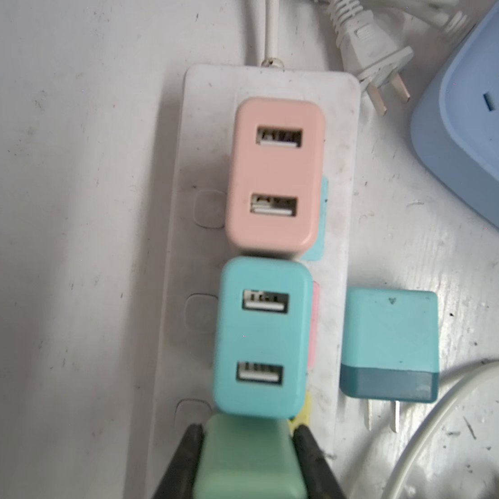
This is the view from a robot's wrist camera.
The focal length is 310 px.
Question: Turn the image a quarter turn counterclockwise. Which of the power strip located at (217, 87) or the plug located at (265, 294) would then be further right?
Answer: the plug

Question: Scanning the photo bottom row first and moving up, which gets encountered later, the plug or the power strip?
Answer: the power strip

